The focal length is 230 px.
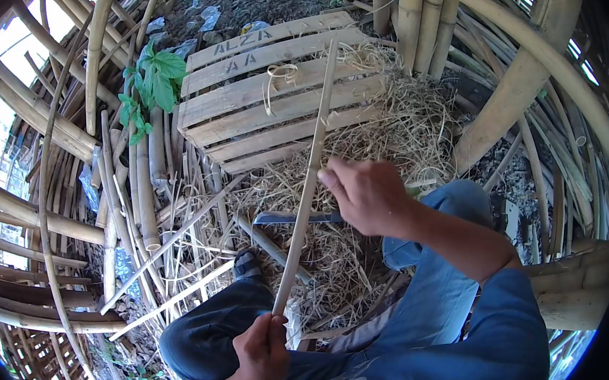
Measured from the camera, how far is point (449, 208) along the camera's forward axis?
32.9cm

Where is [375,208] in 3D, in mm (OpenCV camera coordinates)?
(82, 22, 250)

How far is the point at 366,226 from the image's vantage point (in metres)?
0.258

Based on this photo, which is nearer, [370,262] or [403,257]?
[403,257]

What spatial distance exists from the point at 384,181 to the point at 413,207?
50 mm

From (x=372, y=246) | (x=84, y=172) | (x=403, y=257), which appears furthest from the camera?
(x=84, y=172)

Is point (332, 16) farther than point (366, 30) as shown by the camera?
No

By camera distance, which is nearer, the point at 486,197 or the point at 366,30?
the point at 486,197

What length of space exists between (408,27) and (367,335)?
3.155 feet

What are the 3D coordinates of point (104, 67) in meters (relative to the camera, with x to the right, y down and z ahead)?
(-1.623, -0.972, 1.067)

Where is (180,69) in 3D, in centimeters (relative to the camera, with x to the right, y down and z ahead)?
(-56.8, -54.9, 80.8)

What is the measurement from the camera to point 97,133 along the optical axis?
100.3 centimetres

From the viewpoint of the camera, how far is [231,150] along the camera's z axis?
0.709m

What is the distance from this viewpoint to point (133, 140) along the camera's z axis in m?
0.878

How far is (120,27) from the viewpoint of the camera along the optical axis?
106.1cm

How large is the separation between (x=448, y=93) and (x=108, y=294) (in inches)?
80.93

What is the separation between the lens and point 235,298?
51.0cm

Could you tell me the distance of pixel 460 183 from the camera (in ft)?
1.049

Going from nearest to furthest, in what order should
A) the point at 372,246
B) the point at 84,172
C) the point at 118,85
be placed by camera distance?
the point at 372,246
the point at 84,172
the point at 118,85

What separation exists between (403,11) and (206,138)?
0.796 m

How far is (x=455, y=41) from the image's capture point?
919 millimetres

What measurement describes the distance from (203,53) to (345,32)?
0.481 meters

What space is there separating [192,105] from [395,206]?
576 millimetres
